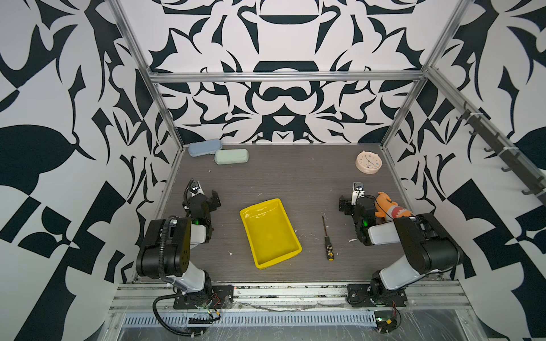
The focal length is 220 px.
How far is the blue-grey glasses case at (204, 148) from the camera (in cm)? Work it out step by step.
Edge pixels: (188, 150), (221, 145)
Real size ~ 17.8 cm
Size in pixels = sqrt((221 - 188)**2 + (150 - 145)**2) = 33 px
Distance from the camera = focal length * real size / size in pixels = 220 * 17.8 / 33 = 118.7 cm
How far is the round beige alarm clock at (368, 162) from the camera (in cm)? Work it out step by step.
Edge pixels: (355, 160), (382, 165)
Real size ~ 13.6 cm
Size in pixels = sqrt((382 - 355)**2 + (165 - 160)**2) = 27 px
Distance from the camera = focal length * real size / size in pixels = 220 * 13.6 / 27 = 110.8 cm
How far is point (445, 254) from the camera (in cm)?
46.0
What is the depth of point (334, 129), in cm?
120.7
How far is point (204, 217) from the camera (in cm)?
74.1
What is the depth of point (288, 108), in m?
1.115
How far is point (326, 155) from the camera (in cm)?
118.7
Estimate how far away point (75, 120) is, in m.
0.612
